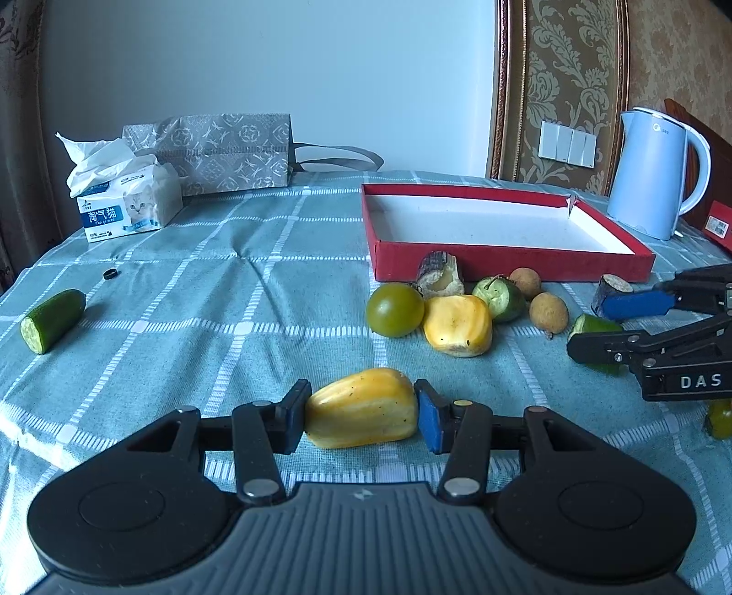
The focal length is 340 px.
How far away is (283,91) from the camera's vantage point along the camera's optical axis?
65.3 centimetres

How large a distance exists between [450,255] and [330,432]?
0.543 ft

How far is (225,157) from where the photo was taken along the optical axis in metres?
0.458

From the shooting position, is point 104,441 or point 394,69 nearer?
point 104,441

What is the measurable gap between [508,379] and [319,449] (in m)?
0.114

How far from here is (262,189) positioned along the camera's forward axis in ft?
1.608

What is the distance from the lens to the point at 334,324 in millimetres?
226

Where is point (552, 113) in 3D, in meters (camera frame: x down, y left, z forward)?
(-0.443, -0.439, 0.613)

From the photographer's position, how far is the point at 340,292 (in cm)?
25.9

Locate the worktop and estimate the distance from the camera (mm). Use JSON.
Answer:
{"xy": [183, 320], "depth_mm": 222}

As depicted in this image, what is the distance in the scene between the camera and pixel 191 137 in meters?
0.434

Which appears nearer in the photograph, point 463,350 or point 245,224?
point 463,350

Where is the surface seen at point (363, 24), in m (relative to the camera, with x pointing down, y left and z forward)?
(-0.621, -0.003, 0.572)

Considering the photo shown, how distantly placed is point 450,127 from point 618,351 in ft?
2.346

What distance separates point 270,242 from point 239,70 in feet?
1.923

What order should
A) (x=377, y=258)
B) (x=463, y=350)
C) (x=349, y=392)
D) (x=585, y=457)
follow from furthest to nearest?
(x=377, y=258) → (x=463, y=350) → (x=349, y=392) → (x=585, y=457)

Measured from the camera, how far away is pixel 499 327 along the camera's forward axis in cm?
22.4

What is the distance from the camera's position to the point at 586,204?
0.391m
